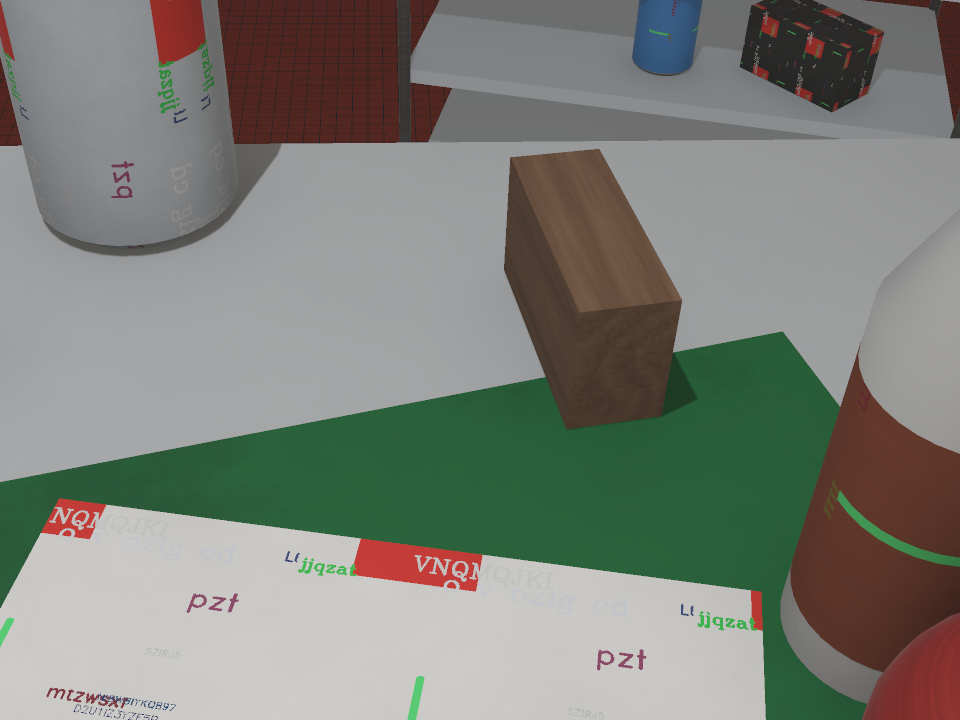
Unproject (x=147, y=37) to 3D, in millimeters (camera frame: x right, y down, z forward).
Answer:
(-111, -107, 410)

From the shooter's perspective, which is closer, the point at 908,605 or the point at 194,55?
the point at 908,605

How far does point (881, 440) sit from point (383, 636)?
144mm

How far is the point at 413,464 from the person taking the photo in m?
0.39

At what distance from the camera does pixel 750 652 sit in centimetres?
33.8

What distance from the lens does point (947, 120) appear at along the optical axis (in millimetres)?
1278

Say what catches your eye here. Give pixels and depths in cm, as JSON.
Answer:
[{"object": "block", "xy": [589, 288], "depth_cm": 37.6}]

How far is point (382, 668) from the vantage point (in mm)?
330

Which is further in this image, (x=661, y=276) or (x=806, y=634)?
(x=661, y=276)

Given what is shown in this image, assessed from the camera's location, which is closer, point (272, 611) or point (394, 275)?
point (272, 611)

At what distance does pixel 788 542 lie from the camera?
36.8cm

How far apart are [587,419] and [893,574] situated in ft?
0.42

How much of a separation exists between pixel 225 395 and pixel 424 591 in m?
0.11

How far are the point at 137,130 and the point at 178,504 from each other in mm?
139

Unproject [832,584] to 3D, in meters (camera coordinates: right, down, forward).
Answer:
(0.089, 0.057, 0.312)

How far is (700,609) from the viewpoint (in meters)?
0.35

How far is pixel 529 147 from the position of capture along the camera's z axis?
53.0cm

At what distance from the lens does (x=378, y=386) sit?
415 mm
